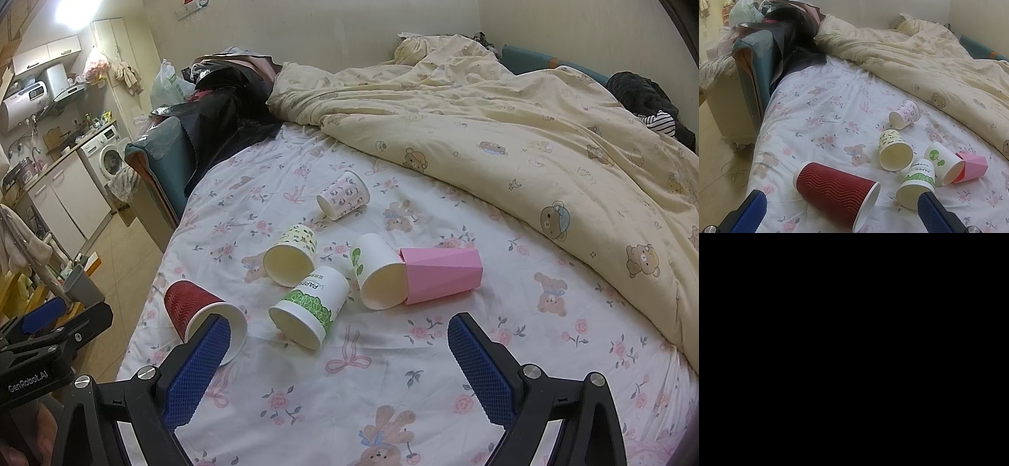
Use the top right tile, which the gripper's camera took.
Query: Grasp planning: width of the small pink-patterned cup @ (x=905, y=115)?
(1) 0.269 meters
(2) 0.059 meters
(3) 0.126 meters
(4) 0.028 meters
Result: 2
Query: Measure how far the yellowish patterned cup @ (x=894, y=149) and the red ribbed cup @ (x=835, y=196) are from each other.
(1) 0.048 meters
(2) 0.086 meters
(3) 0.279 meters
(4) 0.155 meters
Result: 4
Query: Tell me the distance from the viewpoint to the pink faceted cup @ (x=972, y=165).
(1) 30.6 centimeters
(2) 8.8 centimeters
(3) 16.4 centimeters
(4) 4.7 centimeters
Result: 1
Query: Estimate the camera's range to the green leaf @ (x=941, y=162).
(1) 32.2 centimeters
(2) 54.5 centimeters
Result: 1
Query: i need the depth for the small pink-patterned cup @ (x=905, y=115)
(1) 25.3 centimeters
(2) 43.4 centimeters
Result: 2
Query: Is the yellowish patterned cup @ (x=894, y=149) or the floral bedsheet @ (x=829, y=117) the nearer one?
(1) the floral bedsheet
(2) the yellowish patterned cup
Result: 2
